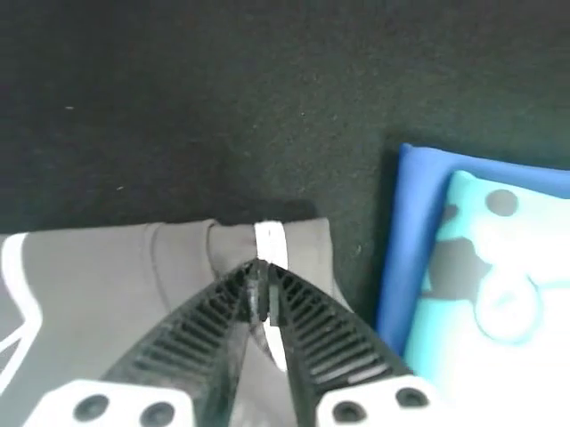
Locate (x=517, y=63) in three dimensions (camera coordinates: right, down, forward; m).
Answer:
(0.099, -0.061, 0.171)

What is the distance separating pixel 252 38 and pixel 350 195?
7.8 centimetres

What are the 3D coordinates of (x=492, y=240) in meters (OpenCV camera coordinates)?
(0.073, 0.011, 0.140)

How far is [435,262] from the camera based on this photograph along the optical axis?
148 millimetres

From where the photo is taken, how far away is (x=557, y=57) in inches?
6.72

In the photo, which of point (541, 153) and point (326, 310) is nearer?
point (326, 310)

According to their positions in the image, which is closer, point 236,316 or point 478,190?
point 236,316

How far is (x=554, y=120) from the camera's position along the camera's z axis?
6.74 inches

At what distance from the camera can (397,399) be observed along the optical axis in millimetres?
72

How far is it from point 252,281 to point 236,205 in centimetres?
6.4

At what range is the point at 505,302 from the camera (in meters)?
0.138

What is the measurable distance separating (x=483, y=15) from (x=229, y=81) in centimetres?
11.0

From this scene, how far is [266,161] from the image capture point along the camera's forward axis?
0.172m

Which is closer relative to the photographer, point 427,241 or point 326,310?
point 326,310

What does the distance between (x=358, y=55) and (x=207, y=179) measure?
82 millimetres

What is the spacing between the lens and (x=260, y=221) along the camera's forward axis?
17.3cm

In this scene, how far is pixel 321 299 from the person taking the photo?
0.102 meters

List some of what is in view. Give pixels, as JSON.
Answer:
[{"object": "white tag", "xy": [266, 239]}]
